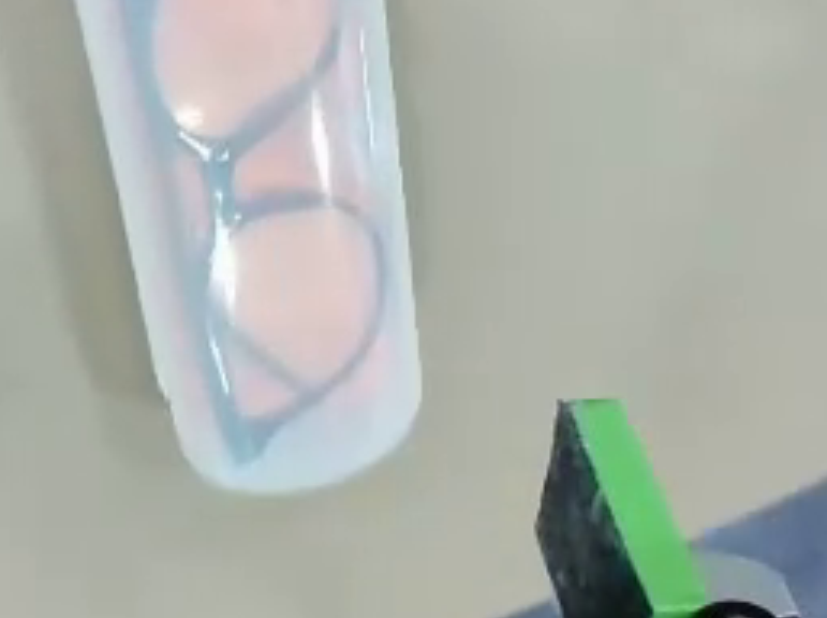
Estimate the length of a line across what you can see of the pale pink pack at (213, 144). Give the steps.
Real span ≈ 6.8 cm
Opposite edges: (110, 155), (395, 126)
Span in the image = √((395 - 110)² + (155 - 126)²) = 286 px
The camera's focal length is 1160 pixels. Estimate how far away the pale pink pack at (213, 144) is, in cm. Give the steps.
Distance = focal length × real span / span in the image = 1160 × 6.8 / 286 = 27.6 cm
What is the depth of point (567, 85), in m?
0.281
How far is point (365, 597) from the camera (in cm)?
33.4
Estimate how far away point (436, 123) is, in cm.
27.8
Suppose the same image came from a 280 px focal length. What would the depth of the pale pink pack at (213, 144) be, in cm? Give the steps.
Distance = focal length × real span / span in the image = 280 × 6.8 / 286 = 6.7 cm
